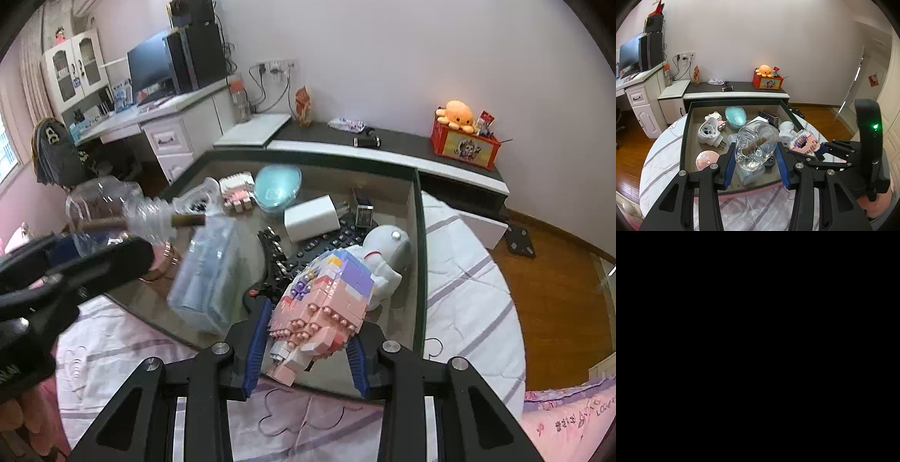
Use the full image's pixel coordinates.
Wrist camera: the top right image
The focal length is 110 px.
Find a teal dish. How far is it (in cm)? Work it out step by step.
Pixel: (735, 118)
Edges: (726, 120), (746, 114)
Span in pixels = sqrt((746 - 726)**2 + (120 - 114)**2) = 21 px
Real span ~ 5.5 cm
Depth = focal length * real span / span in pixels = 110 * 5.5 / 21 = 28.8 cm
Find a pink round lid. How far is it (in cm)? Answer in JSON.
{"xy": [706, 158], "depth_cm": 15.7}
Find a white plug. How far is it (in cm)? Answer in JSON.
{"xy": [709, 131], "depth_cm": 22.1}
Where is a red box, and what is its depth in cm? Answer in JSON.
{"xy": [767, 83], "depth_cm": 123.1}
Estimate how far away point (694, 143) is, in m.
0.227
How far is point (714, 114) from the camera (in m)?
0.277
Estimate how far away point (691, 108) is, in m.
0.254
